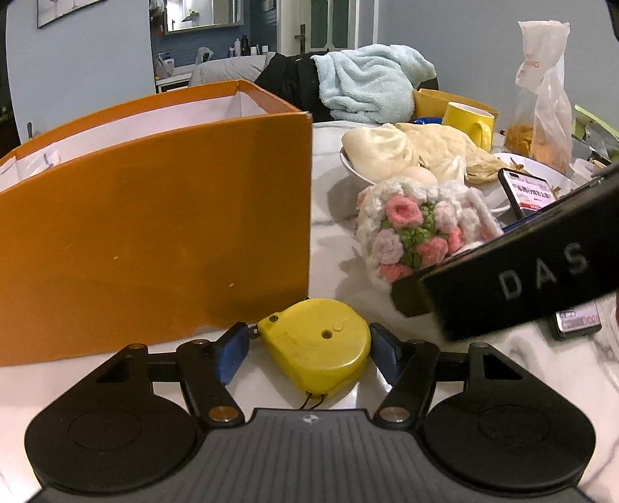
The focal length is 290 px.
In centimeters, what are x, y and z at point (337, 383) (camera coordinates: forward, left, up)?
(12.2, -1.3, -6.0)

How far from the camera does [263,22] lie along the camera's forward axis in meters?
1.554

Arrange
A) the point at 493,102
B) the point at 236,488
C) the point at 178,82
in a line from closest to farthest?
the point at 236,488 < the point at 493,102 < the point at 178,82

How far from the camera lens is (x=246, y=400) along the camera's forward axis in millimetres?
132

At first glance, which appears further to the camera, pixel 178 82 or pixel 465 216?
pixel 178 82

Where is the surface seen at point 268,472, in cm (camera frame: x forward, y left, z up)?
(4.2, 0.8, -4.1)

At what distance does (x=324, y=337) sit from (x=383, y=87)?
1.810ft

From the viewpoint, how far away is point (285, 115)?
0.103m

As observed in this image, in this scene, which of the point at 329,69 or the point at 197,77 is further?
the point at 197,77

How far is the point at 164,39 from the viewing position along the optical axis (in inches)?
58.06

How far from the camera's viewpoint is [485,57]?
22.56 inches

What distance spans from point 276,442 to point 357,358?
0.264ft

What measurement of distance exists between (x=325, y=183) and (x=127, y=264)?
24.1cm

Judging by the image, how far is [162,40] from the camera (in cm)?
146.9

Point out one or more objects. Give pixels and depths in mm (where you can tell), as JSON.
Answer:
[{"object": "orange box", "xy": [154, 232], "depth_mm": 112}, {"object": "plastic bag", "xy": [540, 96]}, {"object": "yellow tape measure", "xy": [318, 350], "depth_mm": 129}]

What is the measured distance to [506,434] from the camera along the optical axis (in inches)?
1.69

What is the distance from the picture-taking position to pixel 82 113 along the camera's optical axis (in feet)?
3.648

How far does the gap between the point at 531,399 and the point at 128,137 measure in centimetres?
35.3
